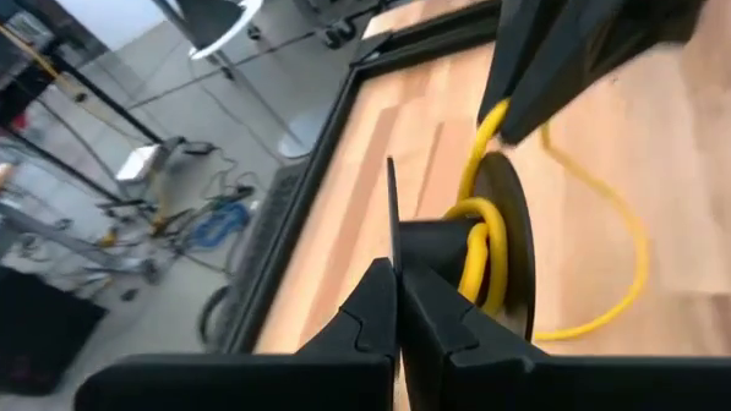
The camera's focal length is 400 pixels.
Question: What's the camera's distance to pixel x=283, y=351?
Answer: Pixel x=283, y=351 sits about 366 millimeters away.

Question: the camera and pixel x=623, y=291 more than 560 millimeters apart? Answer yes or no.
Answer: no

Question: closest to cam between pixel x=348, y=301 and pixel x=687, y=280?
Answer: Pixel x=348, y=301 is in front.

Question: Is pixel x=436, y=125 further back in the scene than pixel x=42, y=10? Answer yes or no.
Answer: no

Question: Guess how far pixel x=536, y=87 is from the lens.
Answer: 128 millimeters, roughly.

